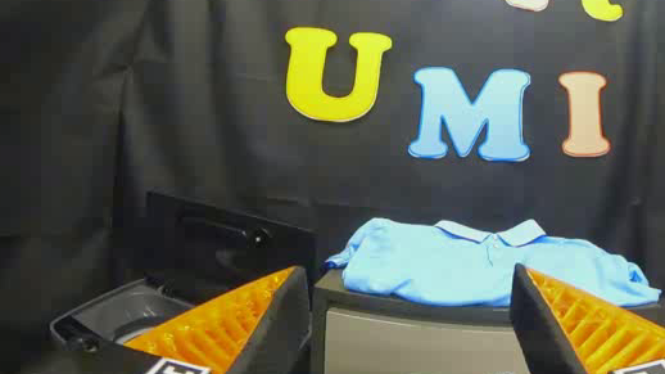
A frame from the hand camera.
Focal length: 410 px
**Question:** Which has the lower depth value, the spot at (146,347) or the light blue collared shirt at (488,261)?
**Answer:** spot at (146,347)

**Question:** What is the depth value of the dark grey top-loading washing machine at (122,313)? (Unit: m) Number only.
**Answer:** 0.681

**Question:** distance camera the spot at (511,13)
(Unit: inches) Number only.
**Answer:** 42.7

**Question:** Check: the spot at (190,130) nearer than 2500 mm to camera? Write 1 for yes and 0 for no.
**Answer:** 1

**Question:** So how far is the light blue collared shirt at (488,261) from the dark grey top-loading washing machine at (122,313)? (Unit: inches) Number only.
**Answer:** 25.9

